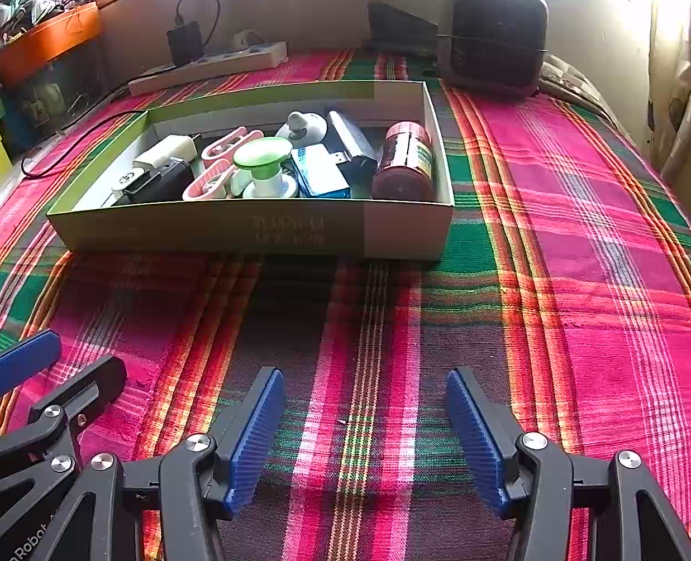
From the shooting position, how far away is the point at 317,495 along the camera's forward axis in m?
0.097

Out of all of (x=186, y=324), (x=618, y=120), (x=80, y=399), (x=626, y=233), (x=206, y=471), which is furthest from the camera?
(x=618, y=120)

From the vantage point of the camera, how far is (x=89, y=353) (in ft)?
0.444

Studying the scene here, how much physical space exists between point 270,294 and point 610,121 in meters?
0.453

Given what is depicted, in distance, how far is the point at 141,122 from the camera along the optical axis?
0.238m

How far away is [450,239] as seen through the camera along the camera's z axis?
6.64 inches

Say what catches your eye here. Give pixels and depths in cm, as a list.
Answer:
- dark boxy appliance (496,46): 26.7 cm

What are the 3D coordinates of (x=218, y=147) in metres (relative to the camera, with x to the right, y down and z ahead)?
(-0.086, -0.089, 0.208)

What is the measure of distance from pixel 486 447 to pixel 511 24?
0.371 m

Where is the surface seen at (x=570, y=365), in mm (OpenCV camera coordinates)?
(94, 36, 119)

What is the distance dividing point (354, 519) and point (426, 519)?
2.3 cm

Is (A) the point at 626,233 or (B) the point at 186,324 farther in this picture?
(A) the point at 626,233

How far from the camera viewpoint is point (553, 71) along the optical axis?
0.336 m

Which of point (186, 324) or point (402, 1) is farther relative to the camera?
point (402, 1)

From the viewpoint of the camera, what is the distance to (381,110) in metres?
0.238

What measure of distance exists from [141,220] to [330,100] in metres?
0.163

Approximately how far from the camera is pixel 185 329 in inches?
5.61

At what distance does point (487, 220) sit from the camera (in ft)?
0.576
